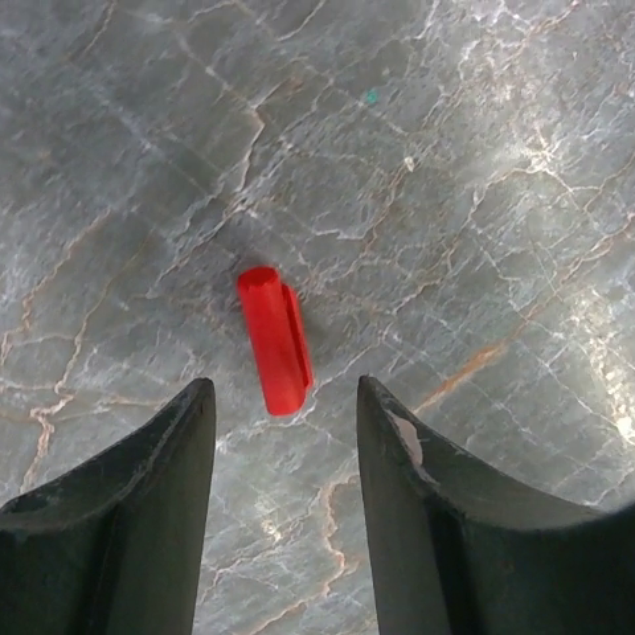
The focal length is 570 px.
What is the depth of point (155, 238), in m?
0.142
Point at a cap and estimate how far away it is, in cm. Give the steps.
Position in the image: (275, 339)
Opposite edges: (252, 346), (304, 332)
Apparent span = √((304 − 252)² + (346 − 332)²) = 54 px
Actual span ≈ 1.5 cm
Distance from the camera = focal length × actual span / apparent span = 570 × 1.5 / 54 = 15.8 cm
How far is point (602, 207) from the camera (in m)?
0.148
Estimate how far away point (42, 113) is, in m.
0.125
